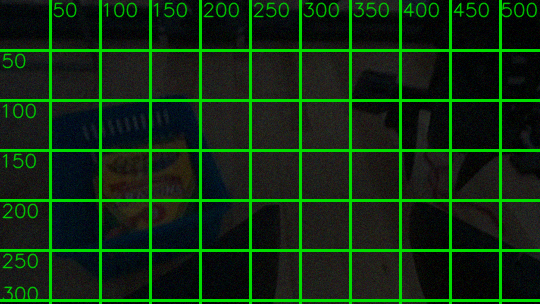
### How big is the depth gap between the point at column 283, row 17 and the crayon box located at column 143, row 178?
about 27.3cm

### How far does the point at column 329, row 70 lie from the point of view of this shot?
about 54.0cm

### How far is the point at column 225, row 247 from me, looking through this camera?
about 7.8cm

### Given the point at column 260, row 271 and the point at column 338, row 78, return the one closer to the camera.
the point at column 260, row 271

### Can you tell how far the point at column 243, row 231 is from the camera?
about 8.6cm

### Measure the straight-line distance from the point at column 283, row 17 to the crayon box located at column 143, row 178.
about 37.8cm

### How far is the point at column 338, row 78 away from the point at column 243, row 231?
about 46.4cm

